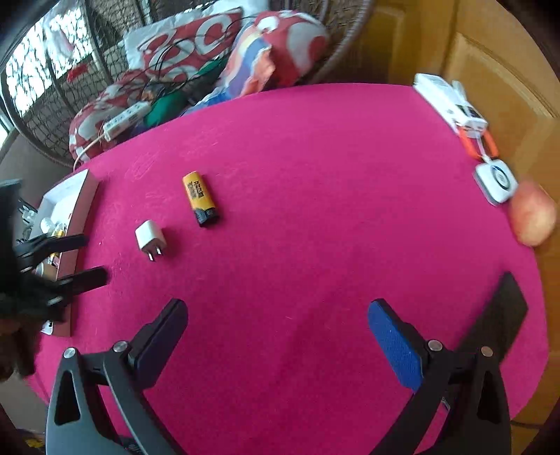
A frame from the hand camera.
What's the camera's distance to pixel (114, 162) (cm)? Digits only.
30.0
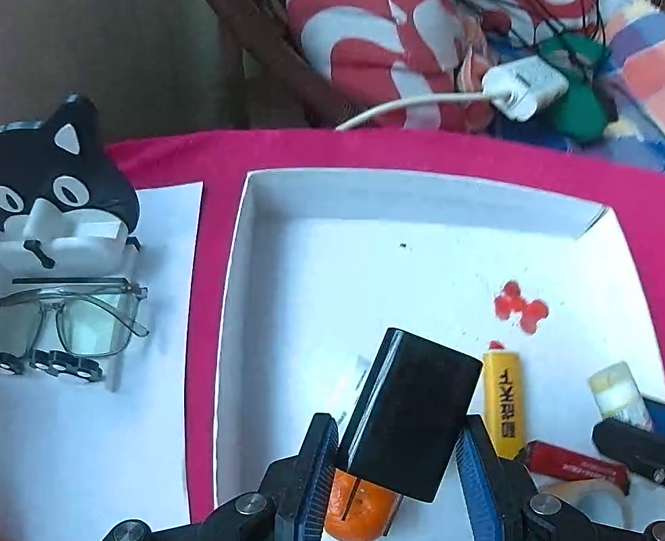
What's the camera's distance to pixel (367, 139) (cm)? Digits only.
31.2
